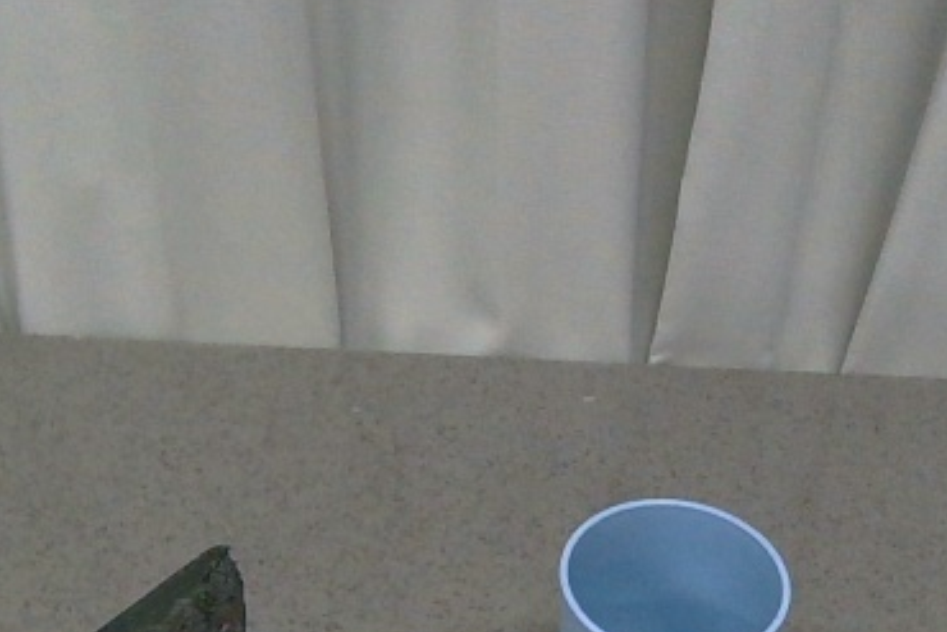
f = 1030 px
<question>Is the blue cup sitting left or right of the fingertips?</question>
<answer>right</answer>
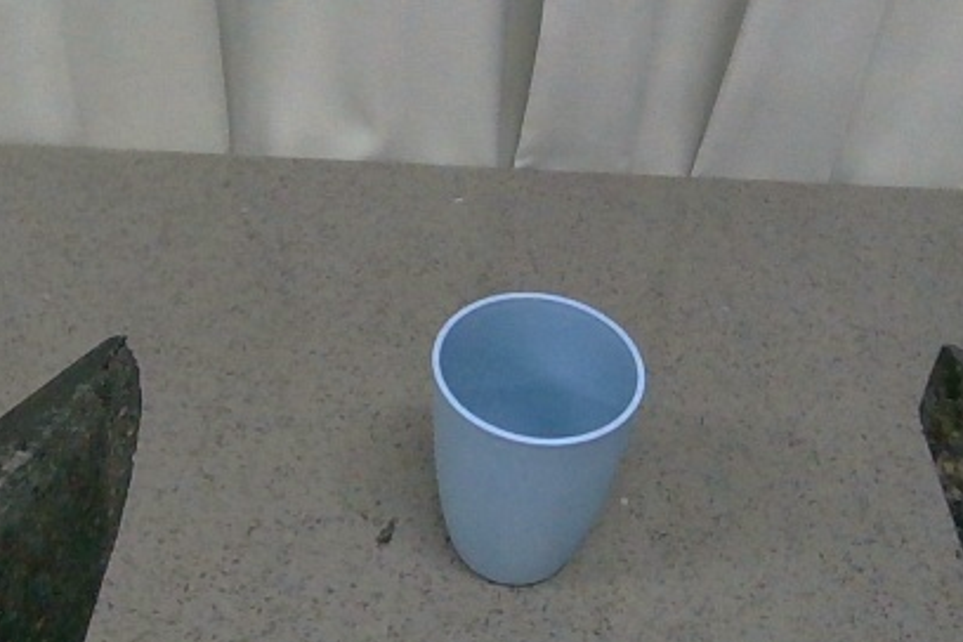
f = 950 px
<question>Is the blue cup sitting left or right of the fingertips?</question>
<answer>right</answer>
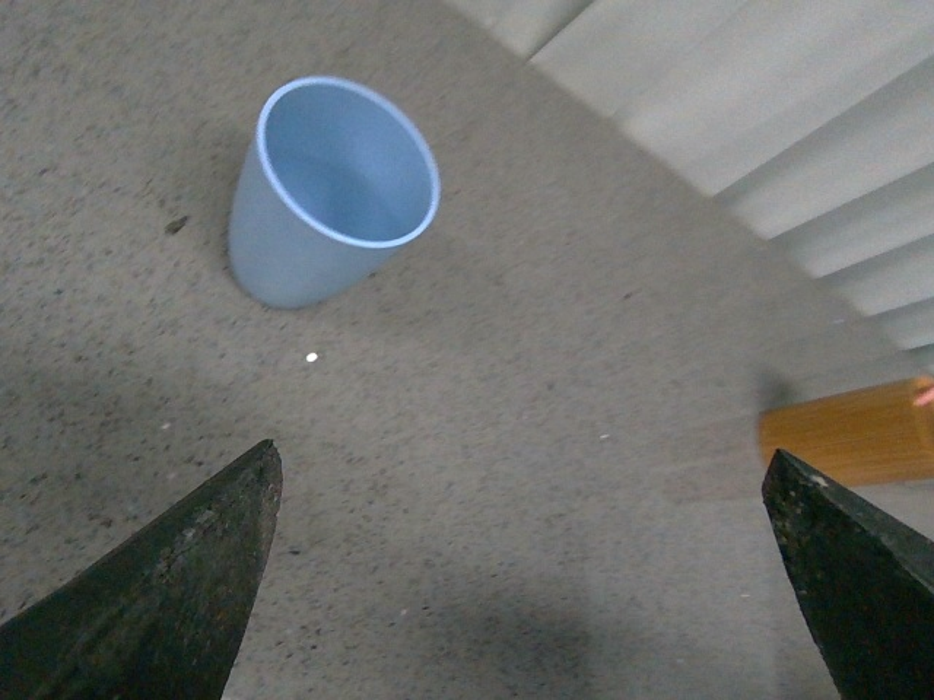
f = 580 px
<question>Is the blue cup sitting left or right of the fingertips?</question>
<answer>left</answer>
